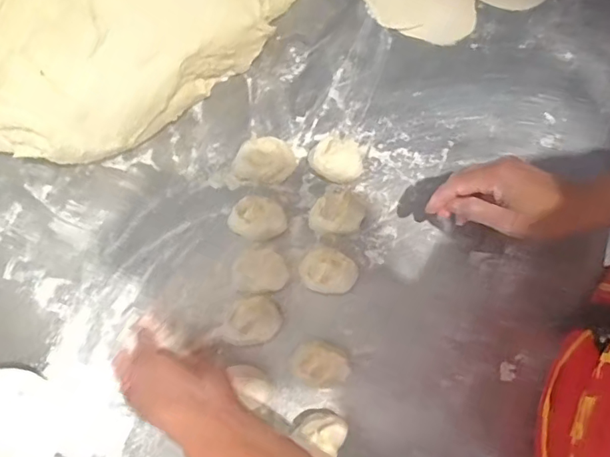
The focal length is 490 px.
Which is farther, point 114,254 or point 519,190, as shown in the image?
point 114,254

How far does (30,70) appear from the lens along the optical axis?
0.486 meters

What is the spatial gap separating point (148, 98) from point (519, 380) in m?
0.474

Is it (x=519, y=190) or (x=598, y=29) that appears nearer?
(x=519, y=190)

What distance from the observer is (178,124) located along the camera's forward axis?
57.4 cm

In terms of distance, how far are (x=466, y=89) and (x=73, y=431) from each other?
0.549 m

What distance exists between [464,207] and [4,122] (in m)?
0.449

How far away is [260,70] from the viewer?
577mm

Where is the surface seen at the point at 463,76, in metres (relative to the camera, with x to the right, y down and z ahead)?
(0.183, -0.175, 0.554)

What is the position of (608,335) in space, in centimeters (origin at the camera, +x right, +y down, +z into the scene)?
(23.7, 8.3, 37.6)

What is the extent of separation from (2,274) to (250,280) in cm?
26.7

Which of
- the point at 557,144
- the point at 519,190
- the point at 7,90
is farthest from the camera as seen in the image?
the point at 557,144

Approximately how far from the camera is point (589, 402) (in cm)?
34.7

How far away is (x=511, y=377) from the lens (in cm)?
49.3

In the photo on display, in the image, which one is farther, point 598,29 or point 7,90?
point 598,29

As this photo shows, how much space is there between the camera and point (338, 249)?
0.534m

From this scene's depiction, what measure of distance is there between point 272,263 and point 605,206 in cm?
31.3

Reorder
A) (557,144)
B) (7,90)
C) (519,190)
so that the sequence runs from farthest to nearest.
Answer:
1. (557,144)
2. (7,90)
3. (519,190)

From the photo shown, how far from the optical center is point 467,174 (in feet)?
1.414

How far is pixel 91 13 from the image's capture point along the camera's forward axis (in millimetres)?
479

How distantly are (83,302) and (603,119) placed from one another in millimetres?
606

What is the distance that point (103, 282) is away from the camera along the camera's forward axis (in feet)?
1.773

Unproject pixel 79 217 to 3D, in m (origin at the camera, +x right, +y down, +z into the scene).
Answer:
(-0.246, -0.013, 0.558)
